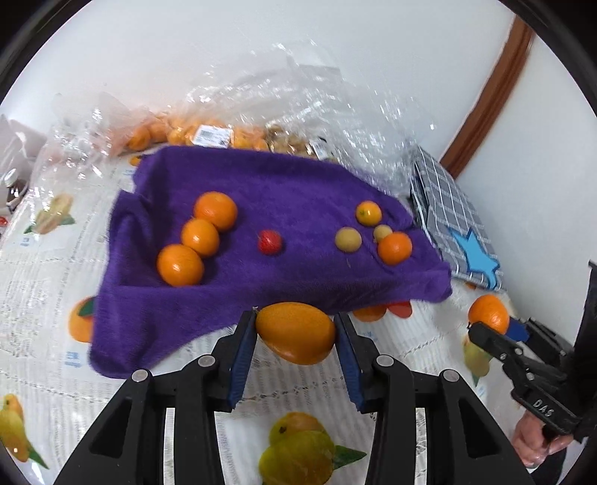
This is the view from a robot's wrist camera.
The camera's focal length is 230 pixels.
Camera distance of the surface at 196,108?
29.2 cm
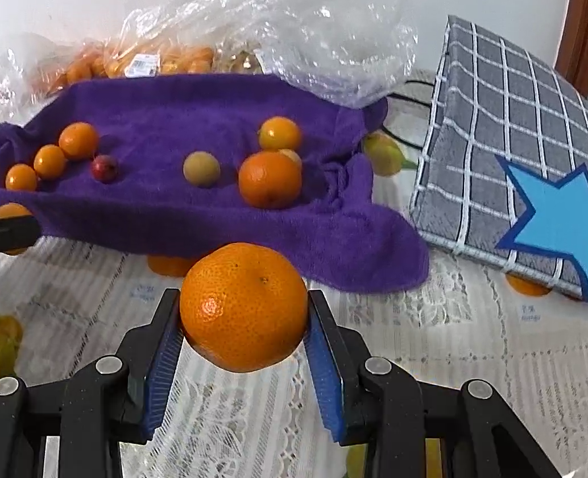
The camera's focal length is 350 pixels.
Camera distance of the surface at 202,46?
40.1 cm
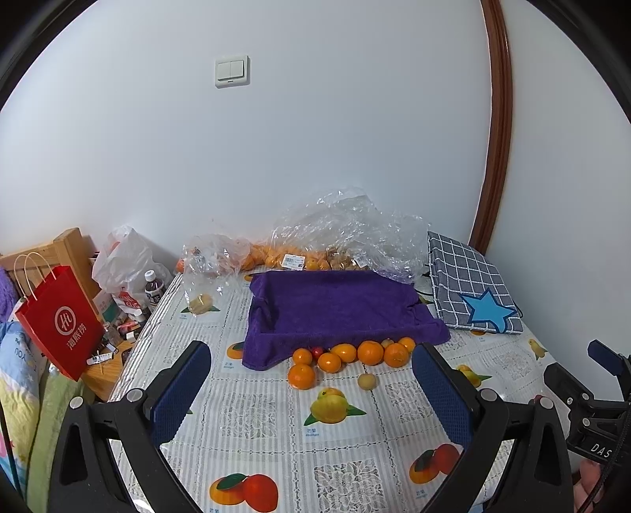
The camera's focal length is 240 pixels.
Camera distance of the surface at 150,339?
38.9 cm
